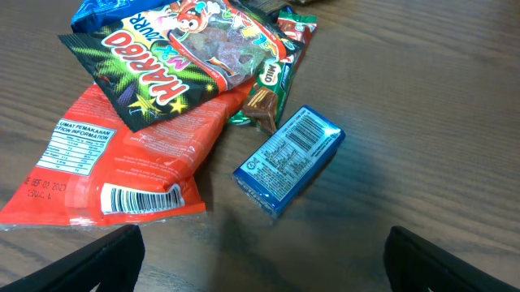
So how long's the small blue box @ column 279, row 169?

About 3.0 inches

